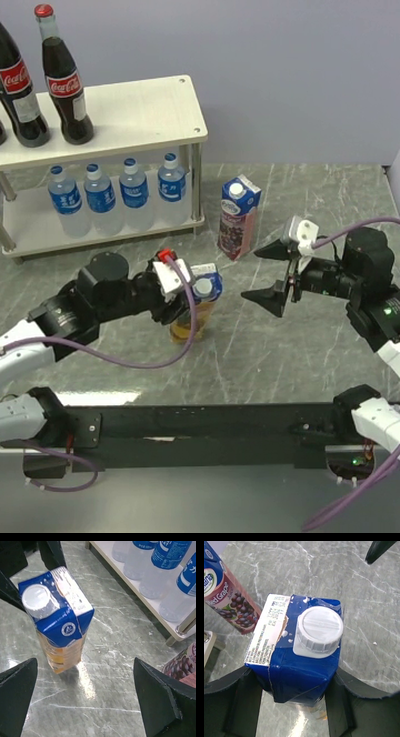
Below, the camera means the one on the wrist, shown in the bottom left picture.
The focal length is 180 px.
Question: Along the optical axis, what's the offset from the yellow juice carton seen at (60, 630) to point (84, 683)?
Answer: 0.24 metres behind.

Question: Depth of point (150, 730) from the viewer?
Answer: Maybe 0.11 metres.

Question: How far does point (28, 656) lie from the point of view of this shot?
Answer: It's roughly 0.43 metres from the lens.

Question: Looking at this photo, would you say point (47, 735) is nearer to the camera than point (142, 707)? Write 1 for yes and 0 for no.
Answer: 0

